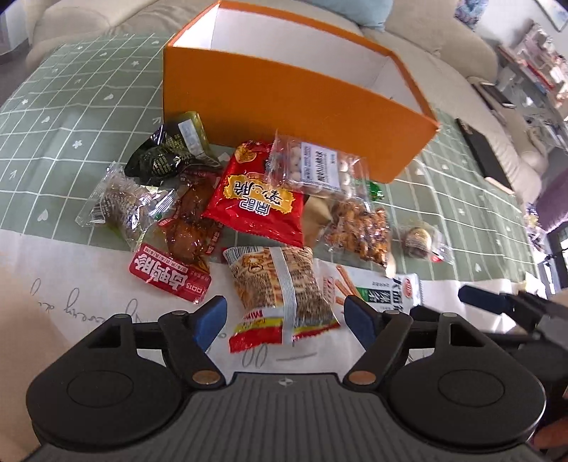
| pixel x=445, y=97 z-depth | 62 cm |
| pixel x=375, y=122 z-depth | 25 cm |
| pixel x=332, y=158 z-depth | 27 cm |
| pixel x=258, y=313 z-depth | 17 cm |
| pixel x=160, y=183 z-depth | 23 cm |
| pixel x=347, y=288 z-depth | 24 cm |
